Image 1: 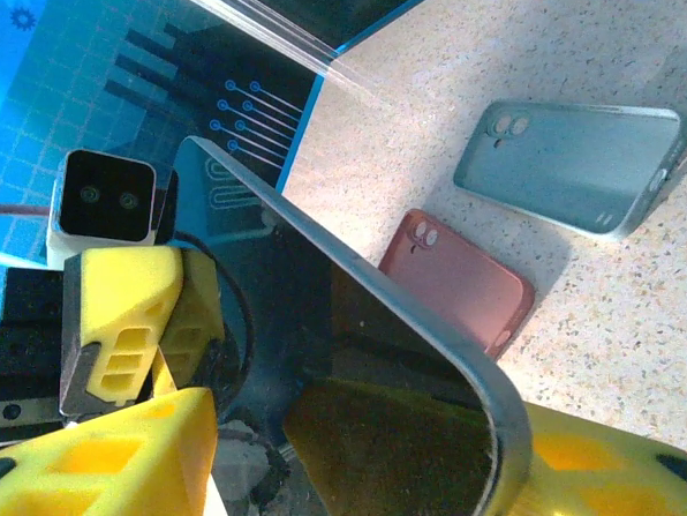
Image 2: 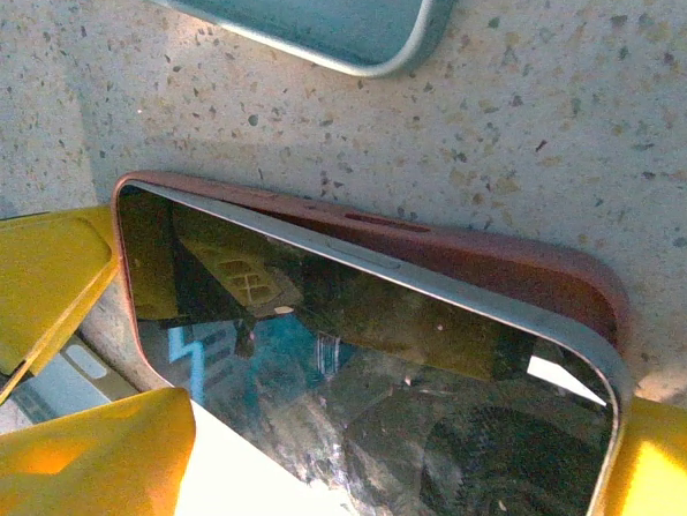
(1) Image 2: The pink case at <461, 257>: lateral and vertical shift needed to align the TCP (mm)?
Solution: 17 millimetres to the right and 29 millimetres up
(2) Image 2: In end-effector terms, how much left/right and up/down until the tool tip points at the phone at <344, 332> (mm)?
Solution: 7 millimetres to the left and 11 millimetres up
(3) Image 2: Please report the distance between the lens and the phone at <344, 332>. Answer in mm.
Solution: 98 millimetres
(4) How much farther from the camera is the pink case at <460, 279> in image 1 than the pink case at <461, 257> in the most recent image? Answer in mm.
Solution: 232 millimetres
